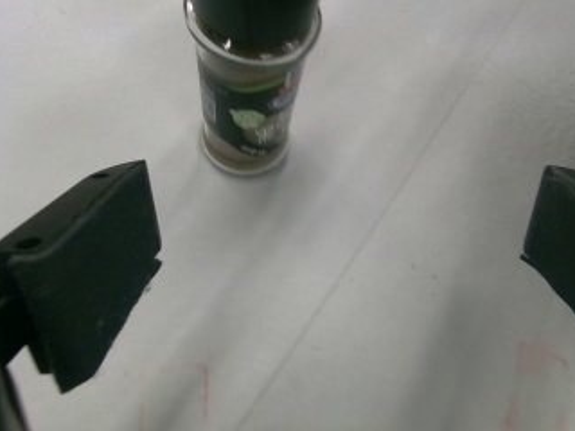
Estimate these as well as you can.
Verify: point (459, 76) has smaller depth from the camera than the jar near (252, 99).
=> no
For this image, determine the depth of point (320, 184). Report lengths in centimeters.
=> 19.0 cm
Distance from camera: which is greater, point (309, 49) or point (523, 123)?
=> point (523, 123)
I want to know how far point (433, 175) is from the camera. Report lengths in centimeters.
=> 20.0 cm
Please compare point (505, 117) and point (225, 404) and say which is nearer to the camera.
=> point (225, 404)
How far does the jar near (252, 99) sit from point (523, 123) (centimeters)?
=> 17.8 cm
